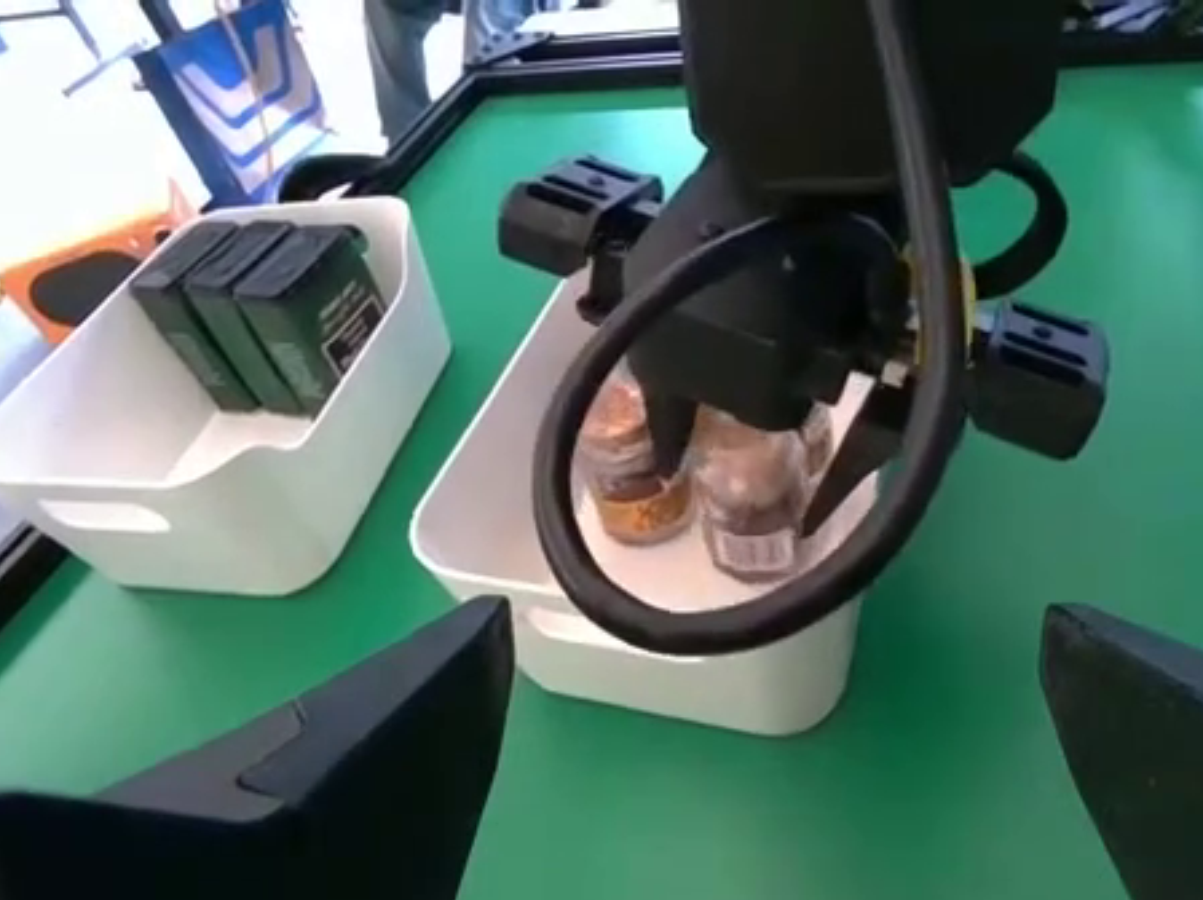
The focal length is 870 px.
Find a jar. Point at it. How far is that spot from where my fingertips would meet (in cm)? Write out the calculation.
Where the fingertips would meet: at (757, 643), depth: about 11.0 cm
Jar: at (751, 472), depth: about 29.7 cm
Ahead = object depth - fingertip depth = 29.7 - 11.0 = 18.7 cm
Right of the fingertips: about 1.5 cm
Down from the fingertips: about -2.5 cm
Straight-line distance = sqrt(ahead^2 + right^2 + down^2) = sqrt(18.7^2 + 1.5^2 + (-2.5)^2) = 18.9 cm
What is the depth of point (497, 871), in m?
0.280
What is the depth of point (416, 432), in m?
0.440
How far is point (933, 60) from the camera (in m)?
0.143
